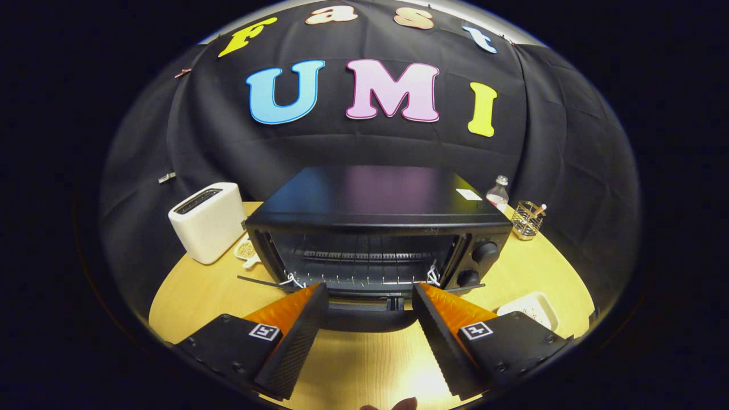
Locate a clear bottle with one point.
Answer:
(498,194)

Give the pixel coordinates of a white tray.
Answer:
(530, 311)

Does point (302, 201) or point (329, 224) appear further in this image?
point (302, 201)

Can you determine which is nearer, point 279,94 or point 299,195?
point 299,195

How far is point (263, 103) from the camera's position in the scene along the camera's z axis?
0.523 meters

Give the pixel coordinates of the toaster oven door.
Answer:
[364,295]

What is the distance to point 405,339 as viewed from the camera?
0.713 feet

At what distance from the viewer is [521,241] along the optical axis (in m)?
0.415

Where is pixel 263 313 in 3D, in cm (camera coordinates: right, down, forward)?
(-6.5, 7.2, 8.5)

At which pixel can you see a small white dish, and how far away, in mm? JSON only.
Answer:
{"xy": [247, 250], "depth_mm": 377}

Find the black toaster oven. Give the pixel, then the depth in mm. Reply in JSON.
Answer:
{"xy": [376, 228], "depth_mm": 181}

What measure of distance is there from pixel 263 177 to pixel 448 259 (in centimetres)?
77.1

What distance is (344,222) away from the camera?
18.4cm

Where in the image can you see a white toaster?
(208, 221)

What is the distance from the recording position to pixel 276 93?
50.9 centimetres

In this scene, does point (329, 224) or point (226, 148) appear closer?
point (329, 224)

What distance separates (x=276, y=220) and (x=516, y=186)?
1161 millimetres

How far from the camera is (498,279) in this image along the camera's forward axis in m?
0.308

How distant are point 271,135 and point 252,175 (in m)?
0.220

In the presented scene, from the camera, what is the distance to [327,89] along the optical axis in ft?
1.743

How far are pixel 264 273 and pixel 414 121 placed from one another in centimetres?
73.9

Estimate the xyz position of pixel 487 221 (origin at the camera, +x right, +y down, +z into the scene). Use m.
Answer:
(0.136, 0.012, 0.186)

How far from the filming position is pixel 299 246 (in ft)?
1.068
